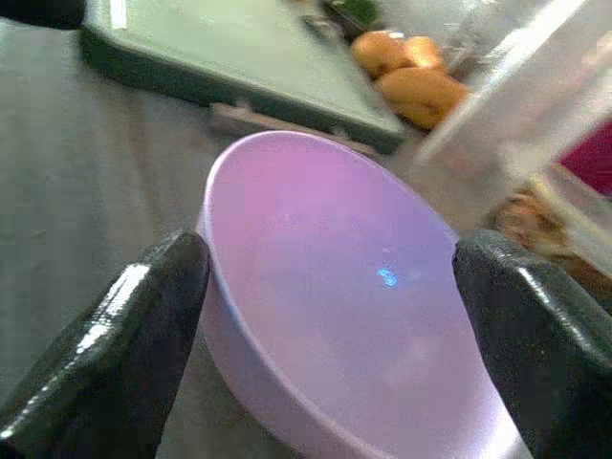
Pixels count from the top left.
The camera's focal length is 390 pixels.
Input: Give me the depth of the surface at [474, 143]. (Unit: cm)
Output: 28.6 centimetres
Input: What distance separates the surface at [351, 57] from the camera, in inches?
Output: 15.7 inches
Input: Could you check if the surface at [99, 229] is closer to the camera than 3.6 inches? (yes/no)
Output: no
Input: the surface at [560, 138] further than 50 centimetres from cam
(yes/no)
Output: no
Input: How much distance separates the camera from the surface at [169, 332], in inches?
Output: 2.9 inches
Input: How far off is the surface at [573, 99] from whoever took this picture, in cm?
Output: 24.4 centimetres
